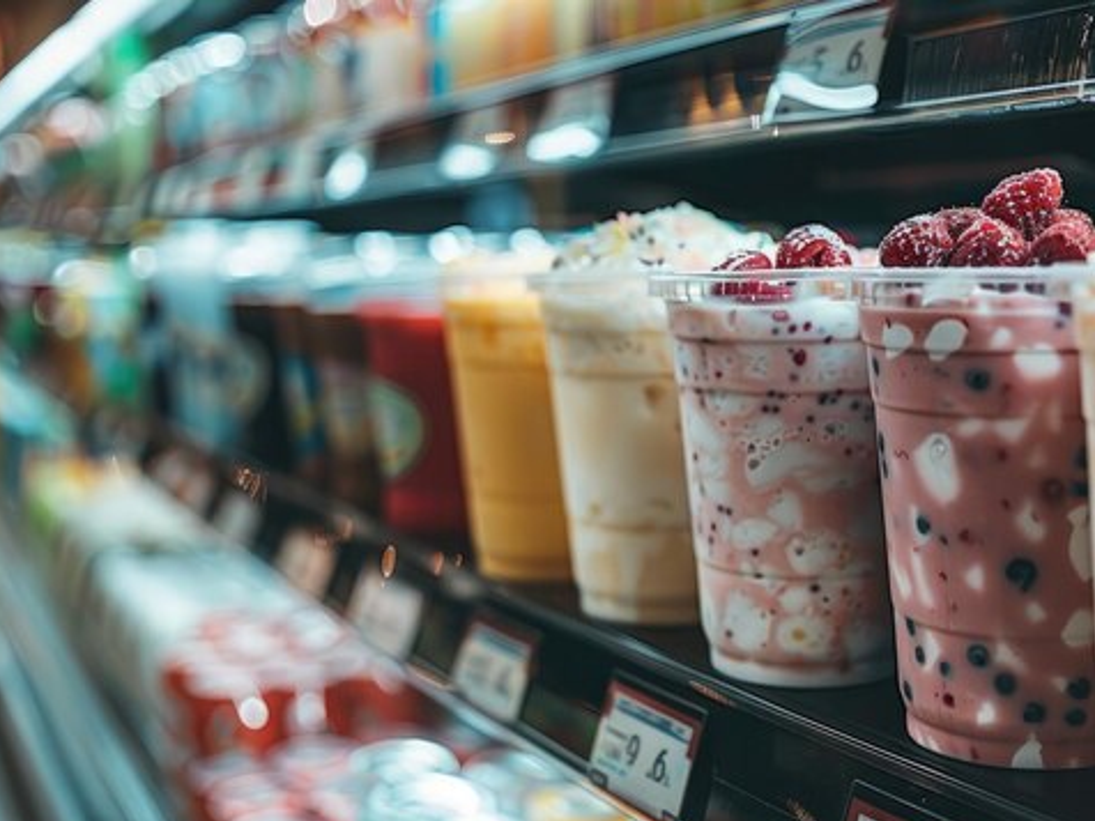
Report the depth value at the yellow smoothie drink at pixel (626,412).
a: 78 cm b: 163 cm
a
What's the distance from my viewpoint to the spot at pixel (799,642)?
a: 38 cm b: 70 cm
b
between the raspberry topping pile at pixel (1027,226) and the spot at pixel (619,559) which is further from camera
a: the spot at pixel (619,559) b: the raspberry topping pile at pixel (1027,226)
a
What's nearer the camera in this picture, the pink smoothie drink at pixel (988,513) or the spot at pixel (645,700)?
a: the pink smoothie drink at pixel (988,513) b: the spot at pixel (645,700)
a
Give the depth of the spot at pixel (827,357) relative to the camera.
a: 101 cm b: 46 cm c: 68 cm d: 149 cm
c
